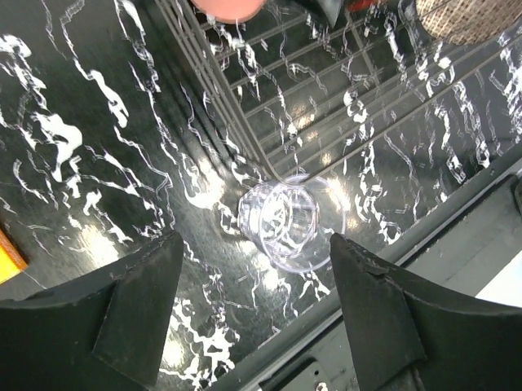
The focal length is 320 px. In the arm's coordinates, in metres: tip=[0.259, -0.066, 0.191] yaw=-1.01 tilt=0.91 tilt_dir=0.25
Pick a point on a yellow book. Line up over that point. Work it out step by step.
Yellow book: at (11, 262)
Going straight down, the gripper lands at: (192, 214)
Error right in the picture ≈ -0.146 m
Error up in the picture ≈ -0.036 m
Picture right, in the arm's axes = (cos(yaw), sin(yaw)) = (cos(-1.01), sin(-1.01)) = (0.532, -0.847)
Picture up, in the arm's axes = (-sin(yaw), cos(yaw)) = (0.847, 0.532)
Move = error right · picture right + error up · picture up = -0.146 · (0.532, -0.847) + (-0.036) · (0.847, 0.532) = (-0.108, 0.105) m
Target = tip + move = (0.259, -0.066) + (-0.108, 0.105) = (0.151, 0.039) m
Length of the move = √((-0.108)² + 0.105²) = 0.151 m
Lined up before moving (within 0.02 m)? 0.151 ≥ 0.02, so no
